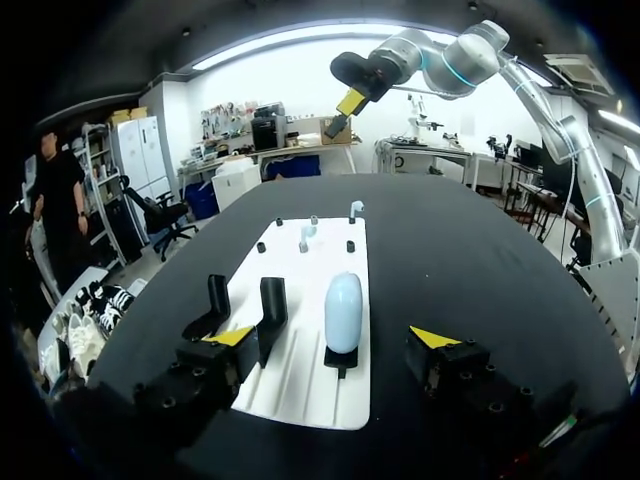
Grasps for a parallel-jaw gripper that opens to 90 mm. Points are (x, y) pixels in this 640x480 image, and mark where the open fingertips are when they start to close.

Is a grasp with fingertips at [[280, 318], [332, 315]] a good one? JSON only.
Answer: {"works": false, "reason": "finger_hits_object"}

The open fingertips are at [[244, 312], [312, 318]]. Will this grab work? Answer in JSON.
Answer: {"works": true}

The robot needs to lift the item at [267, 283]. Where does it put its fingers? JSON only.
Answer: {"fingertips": [[251, 318], [299, 320]]}

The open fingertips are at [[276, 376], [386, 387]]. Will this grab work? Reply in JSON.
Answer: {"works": false, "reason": "misses"}

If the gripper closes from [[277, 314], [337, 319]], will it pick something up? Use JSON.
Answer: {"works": false, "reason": "finger_hits_object"}

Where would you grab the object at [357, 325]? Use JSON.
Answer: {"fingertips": [[312, 324], [377, 328]]}

